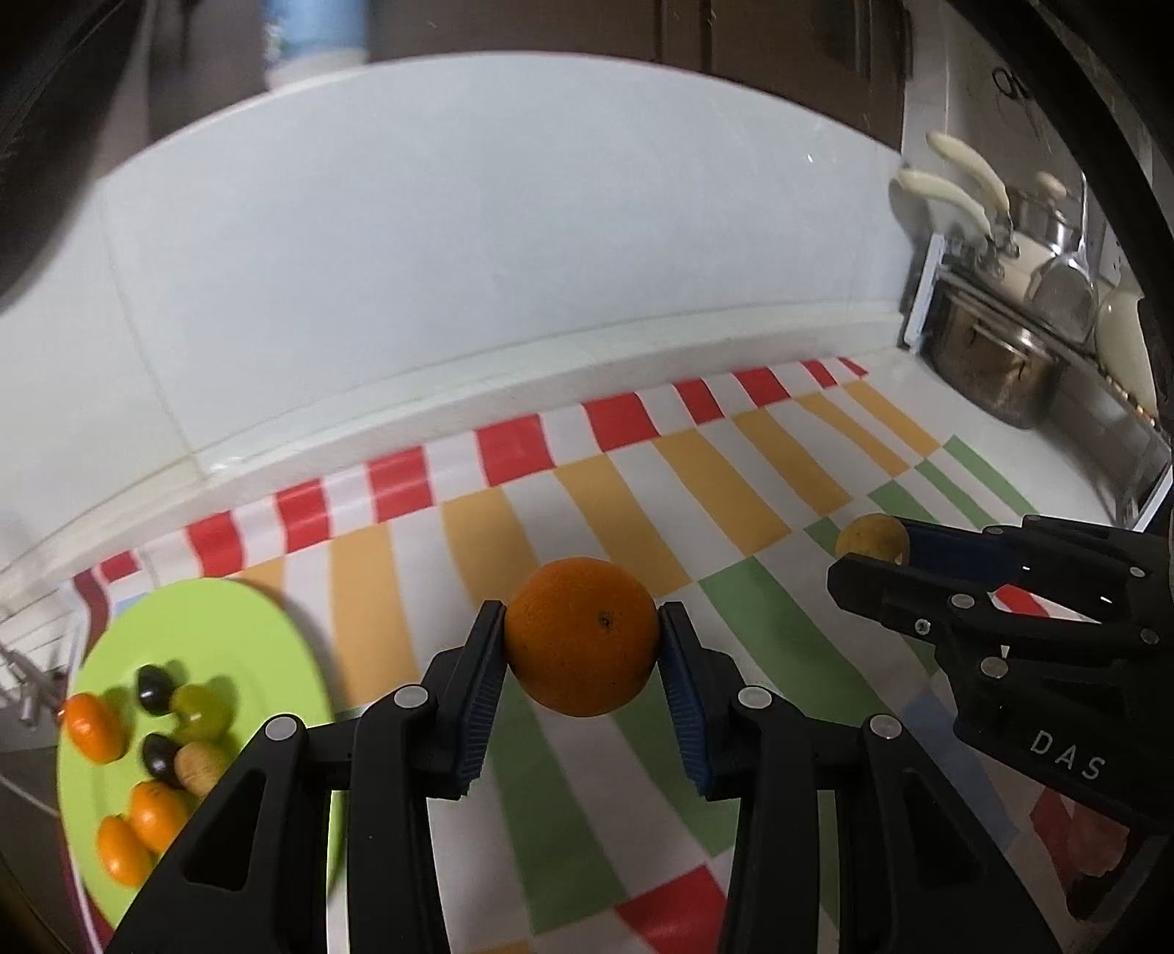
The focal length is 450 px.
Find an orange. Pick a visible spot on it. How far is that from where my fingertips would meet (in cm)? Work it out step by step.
Where the fingertips would meet: pixel (581, 615), depth ≈ 13.1 cm
Orange: pixel (580, 621), depth ≈ 9.3 cm
Forward = object depth - fingertip depth = 9.3 - 13.1 = -3.8 cm
Right of the fingertips ≈ 0.0 cm
Down from the fingertips ≈ -0.9 cm
Distance = sqrt(forward^2 + right^2 + down^2) = sqrt((-3.8)^2 + 0.0^2 + (-0.9)^2) = 3.9 cm
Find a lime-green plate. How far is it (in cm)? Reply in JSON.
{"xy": [218, 634], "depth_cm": 16.9}
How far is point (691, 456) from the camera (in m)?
0.286
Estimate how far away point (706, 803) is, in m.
0.138
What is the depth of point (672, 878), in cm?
11.7
